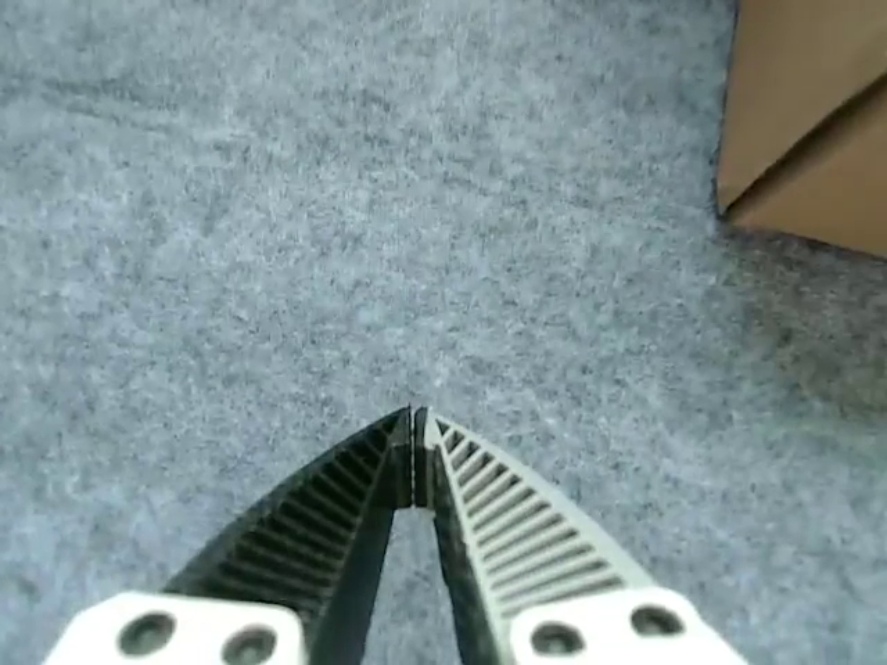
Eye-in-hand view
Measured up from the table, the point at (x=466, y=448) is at 3.0 centimetres.
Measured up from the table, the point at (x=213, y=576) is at 5.2 centimetres.
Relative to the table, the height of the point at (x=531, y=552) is 5.0 centimetres.
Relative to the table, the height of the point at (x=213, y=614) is 6.5 centimetres.
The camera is 14.4 centimetres above the table.
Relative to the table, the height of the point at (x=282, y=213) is 0.0 centimetres.
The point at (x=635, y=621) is 6.3 centimetres above the table.
